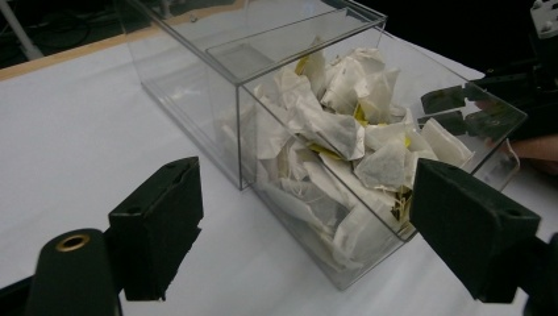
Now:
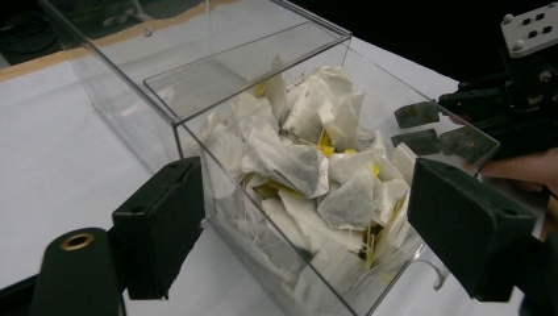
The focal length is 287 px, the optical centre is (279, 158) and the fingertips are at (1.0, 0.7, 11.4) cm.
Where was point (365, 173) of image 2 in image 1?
[397, 142]
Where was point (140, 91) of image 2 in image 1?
[203, 58]
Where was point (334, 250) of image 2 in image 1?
[369, 206]
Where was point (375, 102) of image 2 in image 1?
[405, 86]
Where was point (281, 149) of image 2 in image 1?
[323, 115]
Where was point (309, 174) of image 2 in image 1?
[348, 138]
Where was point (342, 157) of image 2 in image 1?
[377, 127]
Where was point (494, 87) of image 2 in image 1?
[521, 72]
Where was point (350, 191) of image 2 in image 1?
[384, 156]
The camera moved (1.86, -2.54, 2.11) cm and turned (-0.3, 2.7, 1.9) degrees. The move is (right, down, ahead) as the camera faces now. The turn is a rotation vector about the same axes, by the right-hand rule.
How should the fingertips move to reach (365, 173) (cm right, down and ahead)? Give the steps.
Same point in image 1: (397, 142)
Lens distortion: small
Without the rotation = (397, 142) rotated by (0.3, -2.7, -1.9) degrees = (381, 137)
Disparity in y = 137 − 173 = -36 px
Pixels from centre = 137 − 158 = -21 px
Depth = (focal length × move down − pixels from centre × move ahead) / disparity = (287 × (-2.54) − (-21) × 2.11) / (-36) = (-728.98 − (-44.31)) / (-36) = -684.67 / (-36) = 19.0 cm
Right of the camera = (x − centre x) × depth / focal length = (365 − 279) × 19.0 / 287 = 5.7 cm
Down from the camera = (y − centre y) × depth / focal length = (173 − 158) × 19.0 / 287 = 1.0 cm
From the fingertips = (right, down, depth) − fingertips = (5.7, 1.0, 19.0) − (1.0, 0.7, 11.4) = (4.7, 0.3, 7.6) cm
Is that point where the fingertips would close? no
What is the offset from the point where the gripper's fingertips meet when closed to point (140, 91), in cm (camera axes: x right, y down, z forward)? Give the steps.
Same point in image 1: (203, 58)
Lens distortion: small
Without the rotation = (203, 58) rotated by (0.3, -2.7, -1.9) degrees = (185, 58)
Disparity in x = 185 − 140 = 45 px
Pixels from centre = 185 − 279 = -94 px
Depth = (focal length × move right − pixels from centre × move ahead) / disparity = (287 × 1.86 − (-94) × 2.11) / 45 = (533.82 − (-198.34)) / 45 = 732.16 / 45 = 16.3 cm
Right of the camera = (x − centre x) × depth / focal length = (140 − 279) × 16.3 / 287 = -7.9 cm
Down from the camera = (y − centre y) × depth / focal length = (91 − 158) × 16.3 / 287 = -3.8 cm
From the fingertips = (right, down, depth) − fingertips = (-7.9, -3.8, 16.3) − (1.0, 0.7, 11.4) = (-8.9, -4.5, 4.9) cm
Is that point where the fingertips would close? no
